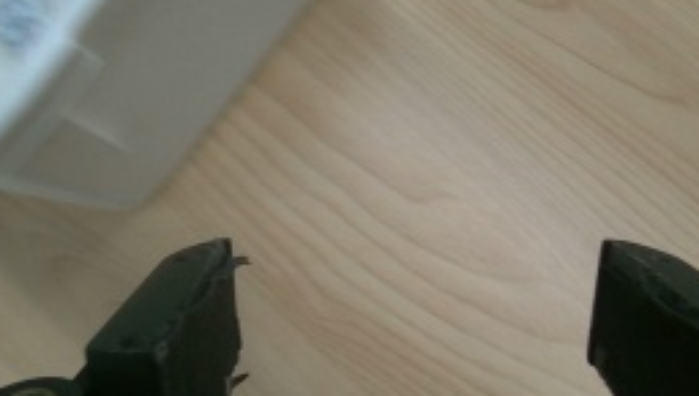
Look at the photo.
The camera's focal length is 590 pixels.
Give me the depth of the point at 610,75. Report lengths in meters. 0.253 meters.
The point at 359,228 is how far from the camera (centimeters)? 24.7 centimeters.
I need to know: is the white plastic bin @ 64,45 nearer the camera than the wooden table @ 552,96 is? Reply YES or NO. YES.
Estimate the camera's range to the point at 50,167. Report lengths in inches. 6.4 inches.
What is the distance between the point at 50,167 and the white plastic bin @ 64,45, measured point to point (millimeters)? 46 millimeters.
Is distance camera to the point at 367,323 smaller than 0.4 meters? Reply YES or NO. YES.
